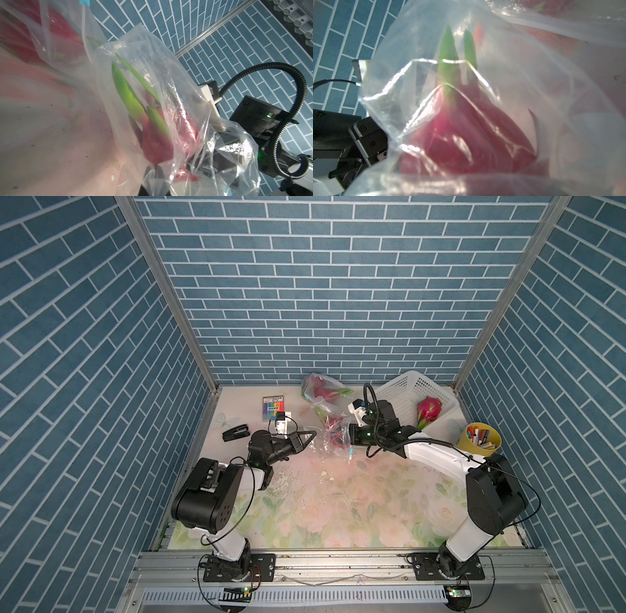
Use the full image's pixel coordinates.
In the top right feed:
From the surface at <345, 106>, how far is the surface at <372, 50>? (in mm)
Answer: About 249mm.
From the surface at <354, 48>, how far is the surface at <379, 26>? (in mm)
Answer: About 129mm.
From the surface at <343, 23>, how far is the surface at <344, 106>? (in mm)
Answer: About 300mm.
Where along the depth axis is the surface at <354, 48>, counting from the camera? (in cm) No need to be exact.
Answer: About 44cm.
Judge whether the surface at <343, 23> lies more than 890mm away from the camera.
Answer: No.
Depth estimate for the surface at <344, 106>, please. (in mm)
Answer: About 463mm.
